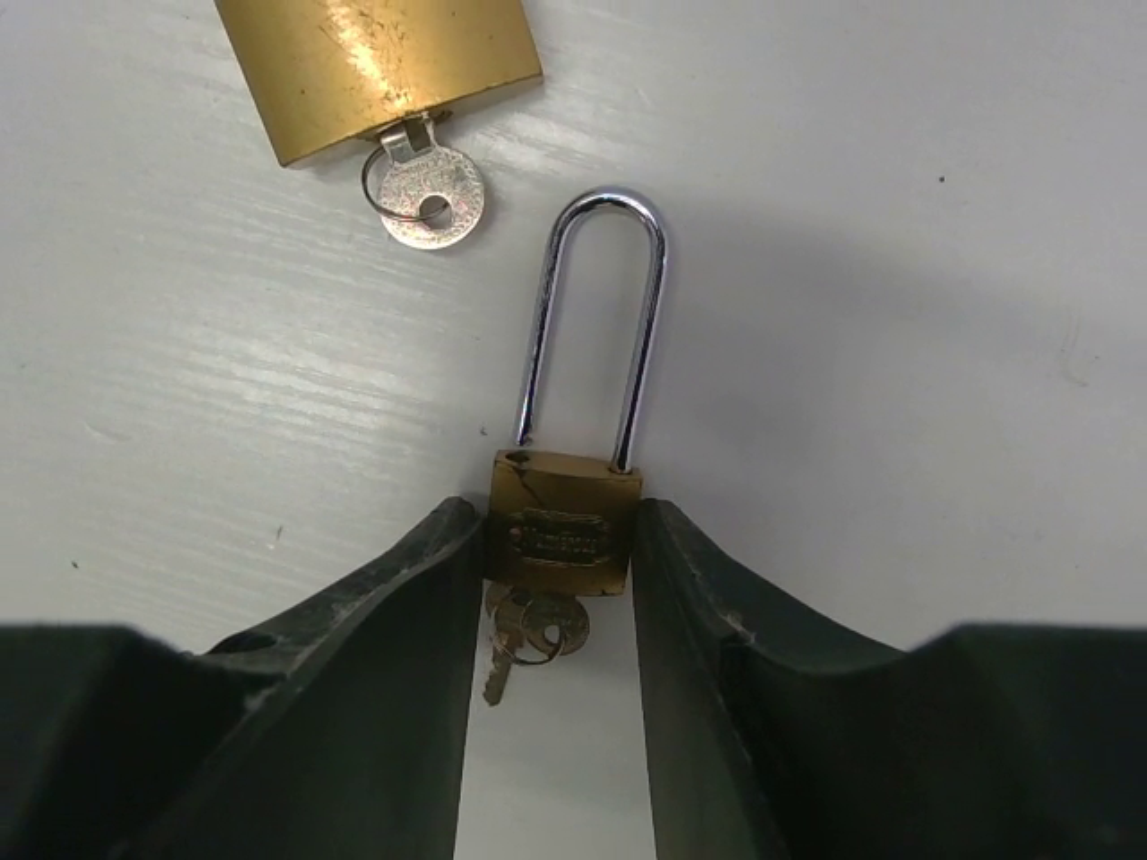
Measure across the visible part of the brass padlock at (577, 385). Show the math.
Physical size ≈ 8.0 cm
Edges: (555, 591), (599, 191)
Size in the image = √((599 - 555)² + (591 - 191)²) = 402 px
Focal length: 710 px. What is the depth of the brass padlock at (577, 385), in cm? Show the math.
Distance from the camera = focal length · physical size / size in the image = 710 · 8.0 / 402 = 14.1 cm
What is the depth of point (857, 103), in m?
0.131
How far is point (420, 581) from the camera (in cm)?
9.3
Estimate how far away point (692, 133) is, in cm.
13.2
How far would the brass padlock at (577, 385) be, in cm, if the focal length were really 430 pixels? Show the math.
Distance from the camera = focal length · physical size / size in the image = 430 · 8.0 / 402 = 8.6 cm
